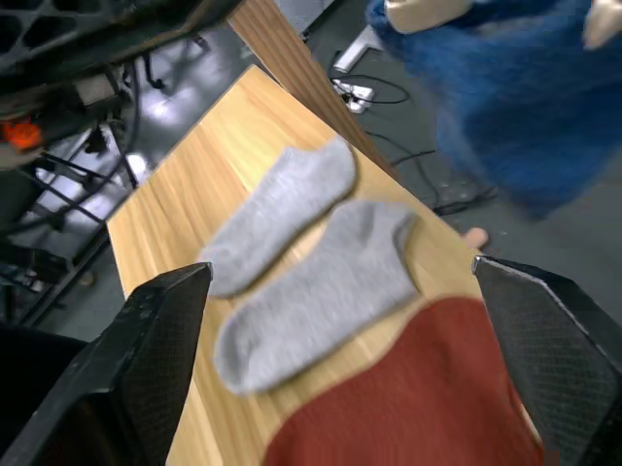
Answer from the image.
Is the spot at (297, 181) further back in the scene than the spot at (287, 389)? Yes
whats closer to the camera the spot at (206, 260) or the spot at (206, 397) The spot at (206, 397)
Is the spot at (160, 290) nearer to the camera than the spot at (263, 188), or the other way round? The spot at (160, 290)
